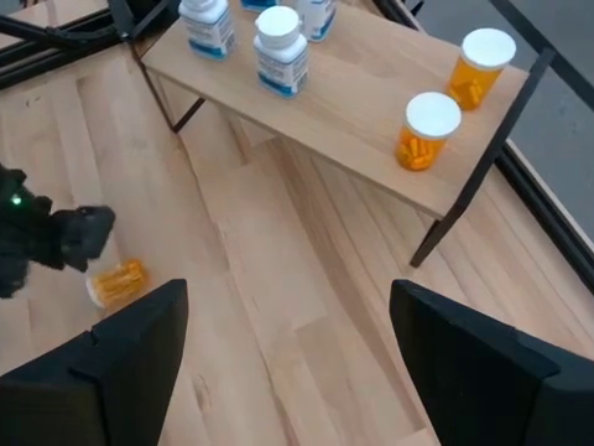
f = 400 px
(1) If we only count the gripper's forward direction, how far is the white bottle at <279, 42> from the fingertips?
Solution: Around 31.8 cm to go.
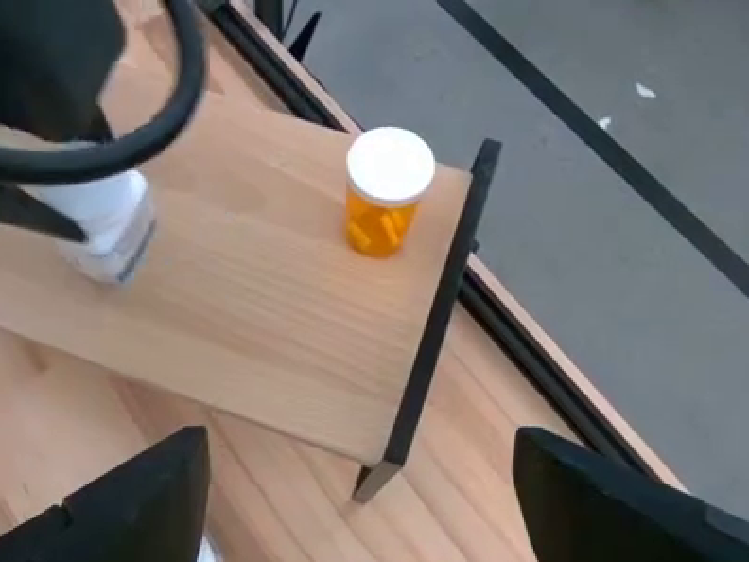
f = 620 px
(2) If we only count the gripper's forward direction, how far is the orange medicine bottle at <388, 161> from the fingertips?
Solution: Around 22.8 cm to go.
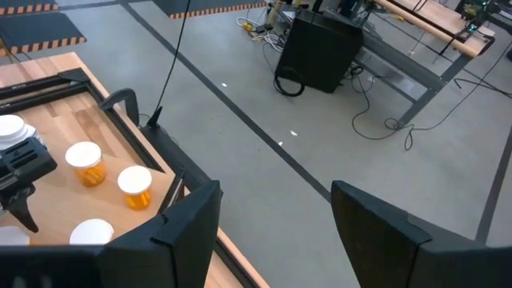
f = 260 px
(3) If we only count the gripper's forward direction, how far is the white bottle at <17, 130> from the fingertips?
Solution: Around 24.4 cm to go.
